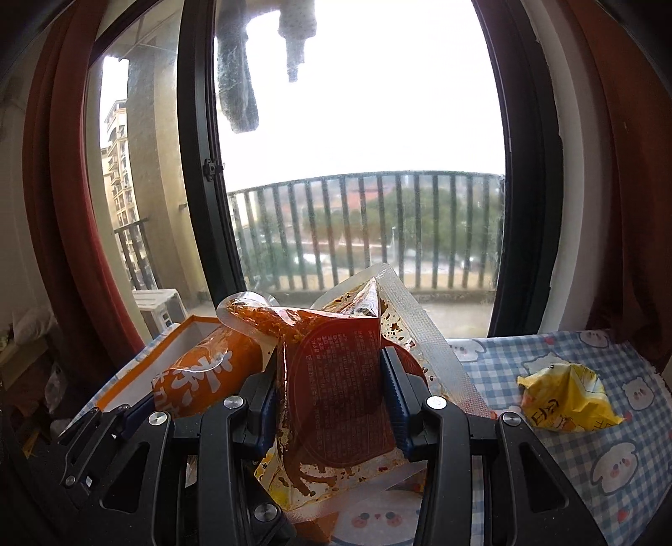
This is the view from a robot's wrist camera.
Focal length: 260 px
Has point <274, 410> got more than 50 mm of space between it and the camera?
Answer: yes
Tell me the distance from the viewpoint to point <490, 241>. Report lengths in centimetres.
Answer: That's 52.6 cm.
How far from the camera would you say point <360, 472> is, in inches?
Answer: That's 3.6 in.
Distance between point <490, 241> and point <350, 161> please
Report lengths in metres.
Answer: My estimate is 0.375 m.
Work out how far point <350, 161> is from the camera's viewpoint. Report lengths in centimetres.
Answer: The camera is 52.3 cm from point <350, 161>.
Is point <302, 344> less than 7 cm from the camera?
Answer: no
